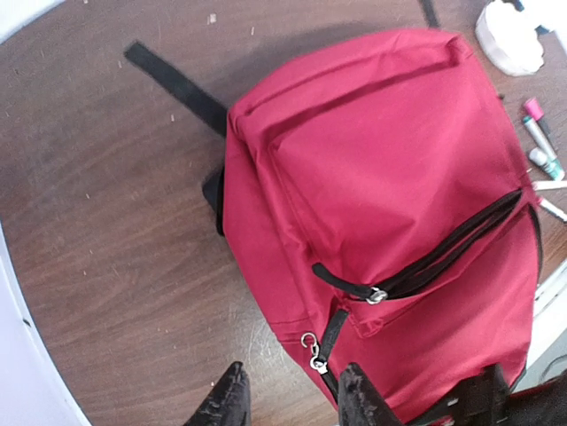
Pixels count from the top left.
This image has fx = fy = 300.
> Is it the case that the spot at (455, 304) lies farther from the camera than the spot at (222, 16)?
[1] No
[2] Yes
1
> Tell me how far into the scene the spot at (355, 234) sits, measured from the camera.
[1] 5.4 centimetres
[2] 21.7 centimetres
[3] 10.8 centimetres
[4] 2.7 centimetres
2
> Give me the range from the camera to the spot at (206, 139).
[1] 30.2 centimetres
[2] 14.6 centimetres
1
> Where along the depth axis is the spot at (477, 108), counting from the camera?
[1] 25.4 centimetres
[2] 3.9 centimetres
[3] 7.3 centimetres
[4] 13.6 centimetres
1
> I want to know how far the spot at (320, 76) is from the camera.
[1] 23.6 centimetres
[2] 33.7 centimetres
[3] 16.5 centimetres
1
> Could you work out the distance between the spot at (455, 304) and the spot at (206, 139)?
[1] 8.3 centimetres
[2] 30.3 centimetres
[3] 4.3 centimetres
[4] 15.9 centimetres
2
> i need the depth for the spot at (469, 159)
[1] 50.5 centimetres
[2] 25.2 centimetres
2
> The spot at (222, 16) to the spot at (477, 108), how far?
[1] 20.1 centimetres
[2] 31.7 centimetres
2
